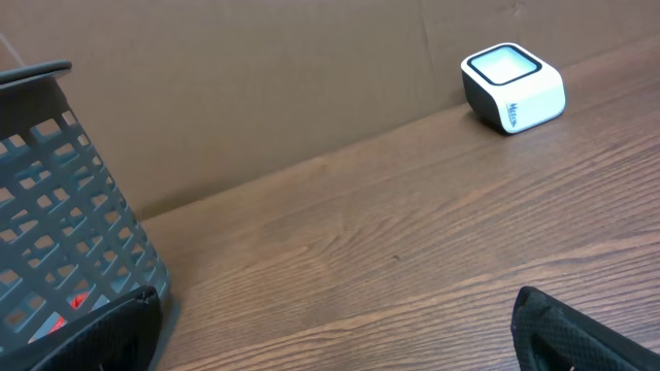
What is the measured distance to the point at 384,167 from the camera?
0.510 m

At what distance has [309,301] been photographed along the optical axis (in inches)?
13.20

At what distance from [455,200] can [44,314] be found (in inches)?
15.00

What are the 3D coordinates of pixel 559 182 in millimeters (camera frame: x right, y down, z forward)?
(237, -4, 346)

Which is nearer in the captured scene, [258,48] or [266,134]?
[258,48]

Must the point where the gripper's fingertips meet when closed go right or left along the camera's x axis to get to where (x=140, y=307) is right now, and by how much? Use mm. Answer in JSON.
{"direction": "left", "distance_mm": 49}

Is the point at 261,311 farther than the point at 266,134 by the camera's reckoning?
No

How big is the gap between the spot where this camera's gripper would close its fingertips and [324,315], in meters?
0.234

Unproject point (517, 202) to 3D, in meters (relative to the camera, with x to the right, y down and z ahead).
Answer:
(0.192, 0.016, 0.345)

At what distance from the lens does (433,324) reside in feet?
0.873

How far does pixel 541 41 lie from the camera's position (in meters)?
0.558

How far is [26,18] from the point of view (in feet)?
1.761

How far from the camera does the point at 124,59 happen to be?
0.567 metres

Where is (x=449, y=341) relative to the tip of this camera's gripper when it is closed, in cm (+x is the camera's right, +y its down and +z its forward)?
(8.9, 8.2, 15.5)

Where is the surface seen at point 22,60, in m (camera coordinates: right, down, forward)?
(-0.529, -0.217, 0.567)

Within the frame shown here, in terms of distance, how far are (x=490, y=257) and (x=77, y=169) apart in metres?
0.377

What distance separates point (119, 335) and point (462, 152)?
1.506ft

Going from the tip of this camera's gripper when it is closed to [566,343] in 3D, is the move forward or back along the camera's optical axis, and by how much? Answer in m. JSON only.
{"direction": "back", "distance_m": 0.028}

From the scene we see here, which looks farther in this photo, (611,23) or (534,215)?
(611,23)

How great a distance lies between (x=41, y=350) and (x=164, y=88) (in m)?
0.618

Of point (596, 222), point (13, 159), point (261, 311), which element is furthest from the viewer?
point (261, 311)

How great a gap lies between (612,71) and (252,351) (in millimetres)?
624

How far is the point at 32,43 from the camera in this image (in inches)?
21.84

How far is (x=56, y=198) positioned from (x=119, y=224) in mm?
68

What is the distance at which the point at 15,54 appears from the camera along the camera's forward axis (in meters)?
0.562

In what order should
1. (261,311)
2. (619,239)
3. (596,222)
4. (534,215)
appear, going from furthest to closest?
(261,311) → (534,215) → (596,222) → (619,239)

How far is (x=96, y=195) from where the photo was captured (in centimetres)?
30.6
